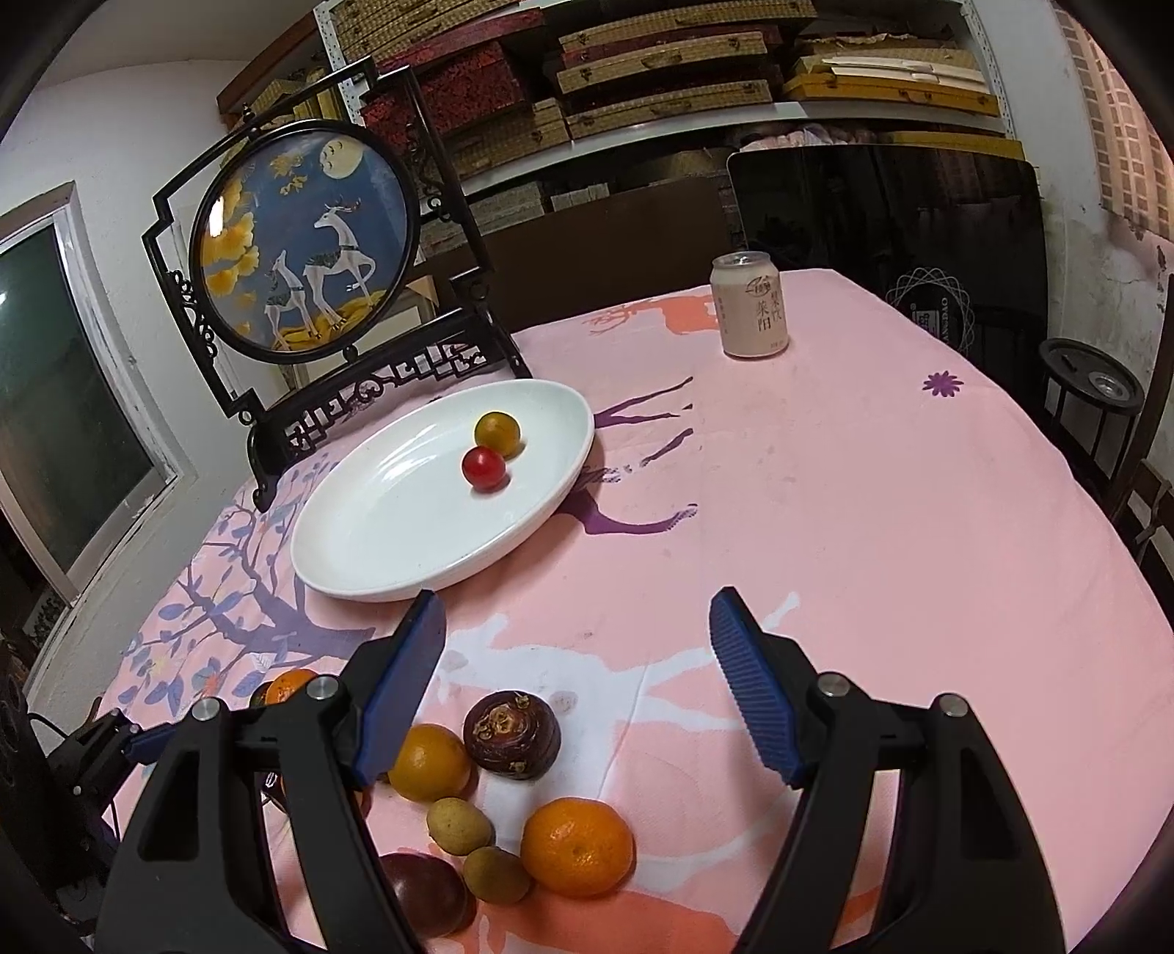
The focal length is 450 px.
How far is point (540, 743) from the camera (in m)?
0.158
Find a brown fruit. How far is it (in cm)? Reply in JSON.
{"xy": [512, 734], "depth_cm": 15.9}
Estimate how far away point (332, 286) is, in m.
0.443
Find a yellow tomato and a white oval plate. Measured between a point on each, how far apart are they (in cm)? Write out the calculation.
Yellow tomato: pixel (497, 431), depth ≈ 33.7 cm
White oval plate: pixel (367, 544), depth ≈ 32.2 cm
Offset in the image plane ≈ 13.4 cm
Depth offset = 33.7 - 32.2 = 1.5 cm
Total distance = √(offset in the image plane² + depth offset²) = √(13.4² + 1.5²) = 13.5 cm
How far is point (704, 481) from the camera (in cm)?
26.9
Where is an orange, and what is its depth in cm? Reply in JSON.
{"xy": [578, 846], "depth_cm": 10.9}
